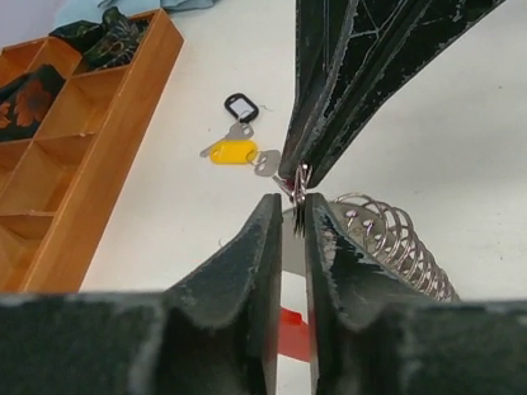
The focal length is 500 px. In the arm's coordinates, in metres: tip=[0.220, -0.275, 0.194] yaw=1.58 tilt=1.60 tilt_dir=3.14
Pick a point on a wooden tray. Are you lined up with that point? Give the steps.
Wooden tray: pixel (45, 191)
Spot straight below the gripper: (420, 371)
Offset right in the picture ≈ -0.327 m
Offset up in the picture ≈ 0.195 m
Picture right, in the arm's axes = (cos(yaw), sin(yaw)) = (cos(1.58), sin(1.58)) = (-0.009, 1.000)
Picture up, in the arm's axes = (-sin(yaw), cos(yaw)) = (-1.000, -0.009)
Move = offset right × picture right + offset up × picture up = -0.327 × (-0.009, 1.000) + 0.195 × (-1.000, -0.009) = (-0.192, -0.329) m
New position = tip + move = (0.220, -0.275) + (-0.192, -0.329) = (0.028, -0.604) m
Distance to move = √((-0.192)² + (-0.329)²) = 0.381 m
Lined up (within 0.02 m)? 0.381 ≥ 0.02, so no
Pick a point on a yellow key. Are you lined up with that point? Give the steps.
Yellow key: pixel (231, 151)
Spot straight below the gripper: (420, 371)
Offset right in the picture ≈ -0.130 m
Offset up in the picture ≈ 0.192 m
Picture right, in the arm's axes = (cos(yaw), sin(yaw)) = (cos(1.58), sin(1.58)) = (-0.009, 1.000)
Picture up, in the arm's axes = (-sin(yaw), cos(yaw)) = (-1.000, -0.009)
Move = offset right × picture right + offset up × picture up = -0.130 × (-0.009, 1.000) + 0.192 × (-1.000, -0.009) = (-0.191, -0.132) m
New position = tip + move = (0.220, -0.275) + (-0.191, -0.132) = (0.029, -0.407) m
Distance to move = √((-0.191)² + (-0.132)²) = 0.232 m
Lined up (within 0.02 m)? 0.232 ≥ 0.02, so no
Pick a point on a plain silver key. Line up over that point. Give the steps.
Plain silver key: pixel (243, 130)
Spot straight below the gripper: (420, 371)
Offset right in the picture ≈ -0.121 m
Offset up in the picture ≈ 0.216 m
Picture right, in the arm's axes = (cos(yaw), sin(yaw)) = (cos(1.58), sin(1.58)) = (-0.009, 1.000)
Picture up, in the arm's axes = (-sin(yaw), cos(yaw)) = (-1.000, -0.009)
Move = offset right × picture right + offset up × picture up = -0.121 × (-0.009, 1.000) + 0.216 × (-1.000, -0.009) = (-0.215, -0.123) m
New position = tip + move = (0.220, -0.275) + (-0.215, -0.123) = (0.005, -0.398) m
Distance to move = √((-0.215)² + (-0.123)²) = 0.248 m
Lined up already (within 0.02 m)? 0.248 ≥ 0.02, so no
